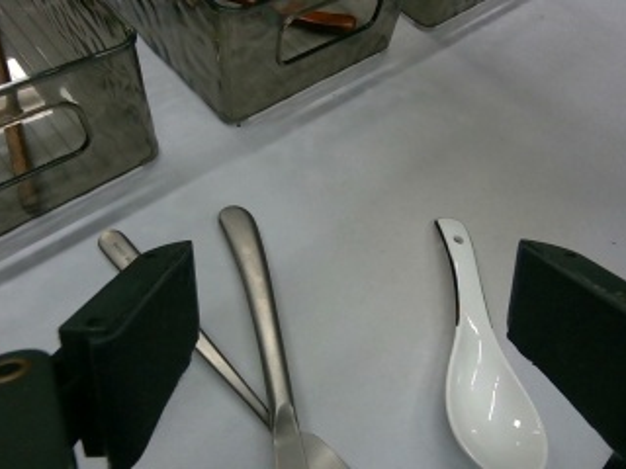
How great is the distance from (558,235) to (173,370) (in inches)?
9.77

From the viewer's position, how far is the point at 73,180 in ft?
0.69

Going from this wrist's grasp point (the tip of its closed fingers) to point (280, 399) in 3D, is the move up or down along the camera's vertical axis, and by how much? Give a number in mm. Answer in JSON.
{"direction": "down", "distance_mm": 64}

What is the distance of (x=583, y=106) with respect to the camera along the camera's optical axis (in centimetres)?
32.1

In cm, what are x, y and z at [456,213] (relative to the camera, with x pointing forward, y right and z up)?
(25.3, 8.7, 1.2)

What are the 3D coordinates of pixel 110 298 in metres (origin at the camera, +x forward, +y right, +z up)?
(0.074, -0.035, -0.011)

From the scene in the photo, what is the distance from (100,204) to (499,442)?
0.725ft

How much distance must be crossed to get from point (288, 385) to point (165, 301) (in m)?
0.12

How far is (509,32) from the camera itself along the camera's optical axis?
1.169 feet

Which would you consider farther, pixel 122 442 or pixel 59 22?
pixel 59 22

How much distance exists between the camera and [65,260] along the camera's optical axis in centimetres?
20.7

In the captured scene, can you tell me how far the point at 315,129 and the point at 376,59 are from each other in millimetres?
88

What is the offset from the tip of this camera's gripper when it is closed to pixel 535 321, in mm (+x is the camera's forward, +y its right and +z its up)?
(-24, 36, -11)

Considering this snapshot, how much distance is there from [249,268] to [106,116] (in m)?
0.10

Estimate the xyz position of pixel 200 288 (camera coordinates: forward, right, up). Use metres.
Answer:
(0.210, -0.055, -0.026)

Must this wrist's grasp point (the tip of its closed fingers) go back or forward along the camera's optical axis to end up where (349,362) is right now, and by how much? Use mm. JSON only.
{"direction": "forward", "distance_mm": 88}

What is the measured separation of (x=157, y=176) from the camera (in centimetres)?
23.7

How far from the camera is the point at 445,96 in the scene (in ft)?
1.00

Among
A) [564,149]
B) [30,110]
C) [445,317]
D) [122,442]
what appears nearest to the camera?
[122,442]

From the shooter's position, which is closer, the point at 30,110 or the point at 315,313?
the point at 30,110

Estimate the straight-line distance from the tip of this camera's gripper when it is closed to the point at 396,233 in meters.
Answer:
0.13

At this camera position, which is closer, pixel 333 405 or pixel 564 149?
pixel 333 405

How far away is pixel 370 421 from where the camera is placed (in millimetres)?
190

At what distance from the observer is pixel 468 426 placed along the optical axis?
17.9 cm

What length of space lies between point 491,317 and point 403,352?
0.179 feet

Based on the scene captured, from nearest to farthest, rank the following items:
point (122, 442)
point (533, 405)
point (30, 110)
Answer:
point (122, 442)
point (30, 110)
point (533, 405)

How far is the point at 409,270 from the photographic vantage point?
230 mm
